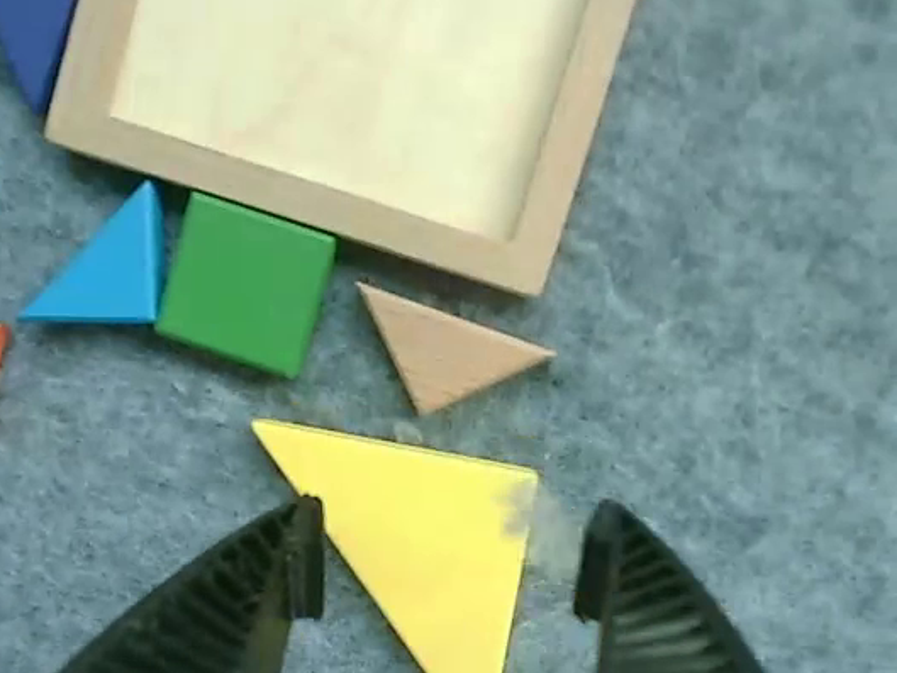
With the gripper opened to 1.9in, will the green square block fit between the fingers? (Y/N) Y
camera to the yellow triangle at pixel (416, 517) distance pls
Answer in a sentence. The camera is 7.1in from the yellow triangle at pixel (416, 517).
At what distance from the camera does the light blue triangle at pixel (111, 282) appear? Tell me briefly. Somewhere near 7.1in.
